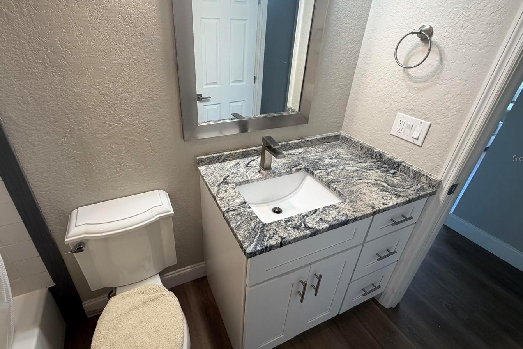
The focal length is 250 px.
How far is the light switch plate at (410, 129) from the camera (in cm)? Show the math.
Opposite edges: (393, 123), (426, 135)
Actual size ≈ 17.6 cm
Apparent size = √((426 − 393)² + (135 − 123)²) = 35 px
Depth = focal length × actual size ÷ apparent size = 250 × 17.6 ÷ 35 = 125.7 cm
